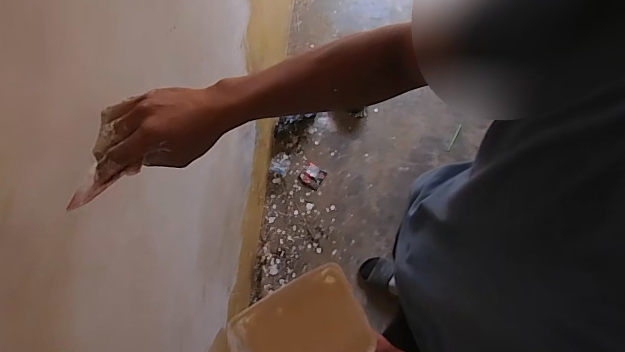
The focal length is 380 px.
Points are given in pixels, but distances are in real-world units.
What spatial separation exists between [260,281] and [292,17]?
114.3 centimetres

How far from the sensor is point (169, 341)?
0.822m

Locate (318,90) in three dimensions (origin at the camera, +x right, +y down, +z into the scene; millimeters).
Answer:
(6, -96, 423)

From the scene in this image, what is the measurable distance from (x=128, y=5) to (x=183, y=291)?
1.999 ft

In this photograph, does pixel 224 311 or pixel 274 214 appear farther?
pixel 274 214

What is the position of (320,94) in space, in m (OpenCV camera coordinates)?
(0.009, -0.092, 0.426)

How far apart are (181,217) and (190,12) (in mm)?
445

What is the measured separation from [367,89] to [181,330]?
2.392 ft

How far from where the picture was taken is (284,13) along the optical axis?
5.459ft

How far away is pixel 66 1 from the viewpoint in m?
0.480

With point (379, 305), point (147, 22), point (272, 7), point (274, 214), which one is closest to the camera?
point (147, 22)

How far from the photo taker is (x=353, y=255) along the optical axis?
1.385 m

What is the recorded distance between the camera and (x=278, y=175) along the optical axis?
148.7cm

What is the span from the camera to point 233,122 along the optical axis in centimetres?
41.2

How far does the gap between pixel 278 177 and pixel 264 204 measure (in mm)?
118

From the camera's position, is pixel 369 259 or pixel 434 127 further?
pixel 434 127

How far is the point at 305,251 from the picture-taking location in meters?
1.398

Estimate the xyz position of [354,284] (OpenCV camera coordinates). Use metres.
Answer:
(0.147, 0.377, 1.309)

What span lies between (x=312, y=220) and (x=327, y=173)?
7.72 inches

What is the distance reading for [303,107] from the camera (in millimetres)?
436

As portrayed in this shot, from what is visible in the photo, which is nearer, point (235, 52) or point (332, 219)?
point (235, 52)

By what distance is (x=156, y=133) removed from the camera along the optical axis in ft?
1.200

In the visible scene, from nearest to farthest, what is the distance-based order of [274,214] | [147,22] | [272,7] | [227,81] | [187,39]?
1. [227,81]
2. [147,22]
3. [187,39]
4. [274,214]
5. [272,7]
